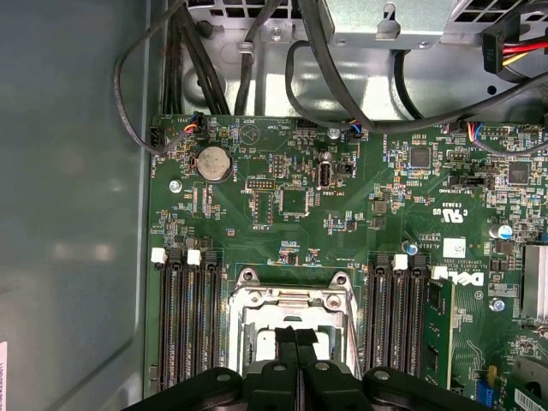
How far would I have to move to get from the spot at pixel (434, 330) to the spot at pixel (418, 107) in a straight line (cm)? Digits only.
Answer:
13.4
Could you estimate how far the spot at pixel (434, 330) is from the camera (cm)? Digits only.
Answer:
18.3
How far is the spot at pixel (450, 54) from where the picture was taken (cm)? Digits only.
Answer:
21.4
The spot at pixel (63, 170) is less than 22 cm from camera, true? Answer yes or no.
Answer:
Yes.
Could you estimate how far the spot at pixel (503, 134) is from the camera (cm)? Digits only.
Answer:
19.9
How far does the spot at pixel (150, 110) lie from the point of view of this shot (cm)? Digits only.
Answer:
20.4
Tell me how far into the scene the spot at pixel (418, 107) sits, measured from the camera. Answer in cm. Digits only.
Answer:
21.3
